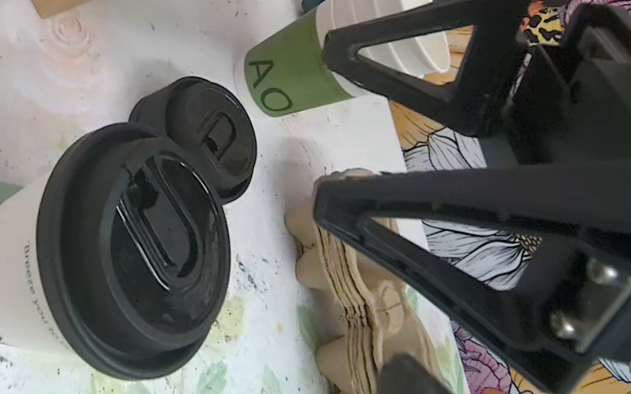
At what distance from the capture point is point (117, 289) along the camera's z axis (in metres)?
0.162

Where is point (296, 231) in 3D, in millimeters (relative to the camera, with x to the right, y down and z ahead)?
(-21, 27, 482)

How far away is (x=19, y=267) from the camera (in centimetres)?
16.6

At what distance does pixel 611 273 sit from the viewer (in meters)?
0.154

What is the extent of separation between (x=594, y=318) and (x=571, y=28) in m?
0.112

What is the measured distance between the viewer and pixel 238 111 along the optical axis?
36.7 cm

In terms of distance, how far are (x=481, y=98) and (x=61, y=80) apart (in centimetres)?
23.4

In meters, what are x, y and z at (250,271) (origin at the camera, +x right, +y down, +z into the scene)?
(-0.056, 0.055, 0.429)

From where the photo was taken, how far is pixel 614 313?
0.158m

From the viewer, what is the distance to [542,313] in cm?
17.1

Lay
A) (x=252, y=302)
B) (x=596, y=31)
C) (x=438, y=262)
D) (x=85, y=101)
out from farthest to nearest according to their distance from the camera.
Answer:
(x=252, y=302)
(x=85, y=101)
(x=596, y=31)
(x=438, y=262)

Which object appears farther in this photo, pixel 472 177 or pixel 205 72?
pixel 205 72

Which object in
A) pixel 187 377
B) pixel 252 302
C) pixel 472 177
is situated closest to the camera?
pixel 472 177

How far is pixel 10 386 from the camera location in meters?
0.238

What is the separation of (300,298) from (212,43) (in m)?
0.226

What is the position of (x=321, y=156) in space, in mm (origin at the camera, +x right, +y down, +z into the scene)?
(2, -44, 581)

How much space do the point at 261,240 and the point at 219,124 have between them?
131mm

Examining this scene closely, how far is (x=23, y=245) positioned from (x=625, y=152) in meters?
0.183

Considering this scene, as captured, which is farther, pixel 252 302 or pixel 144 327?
pixel 252 302

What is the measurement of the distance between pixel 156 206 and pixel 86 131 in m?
0.157

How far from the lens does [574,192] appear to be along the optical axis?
0.147 m

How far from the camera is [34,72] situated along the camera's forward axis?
0.900ft
